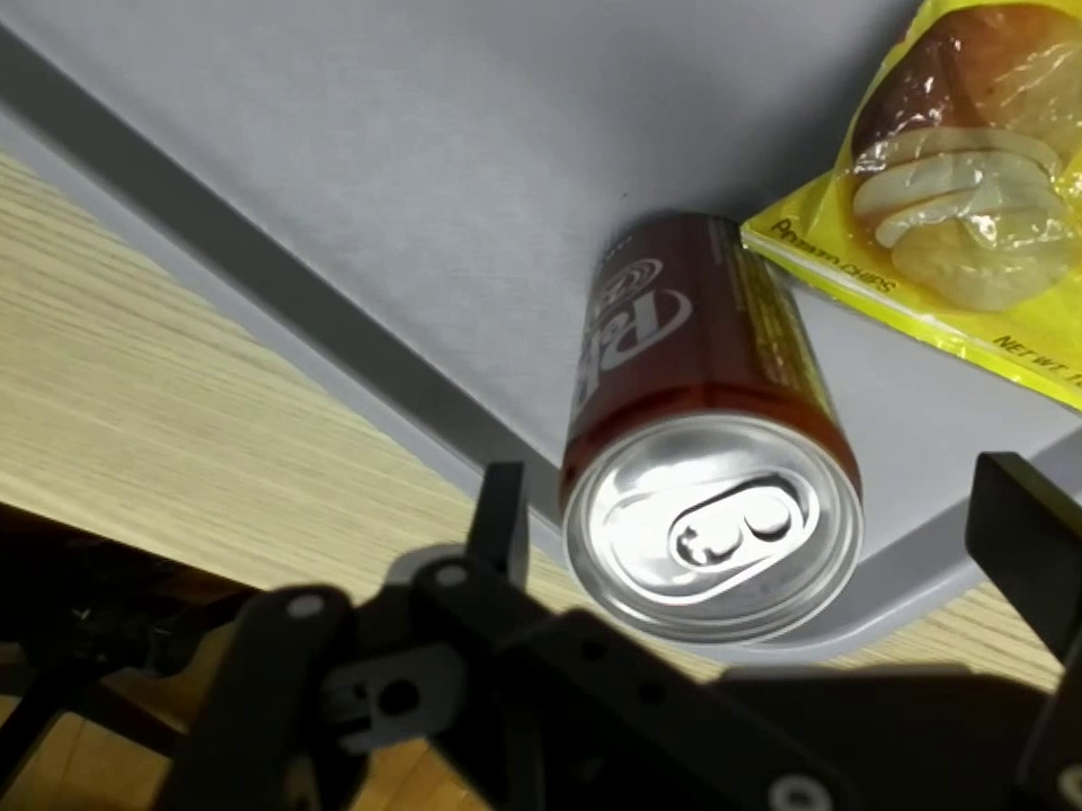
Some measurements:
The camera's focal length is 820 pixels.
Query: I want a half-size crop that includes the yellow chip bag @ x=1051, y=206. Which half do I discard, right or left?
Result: left
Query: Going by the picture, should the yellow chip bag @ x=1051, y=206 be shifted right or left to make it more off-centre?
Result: right
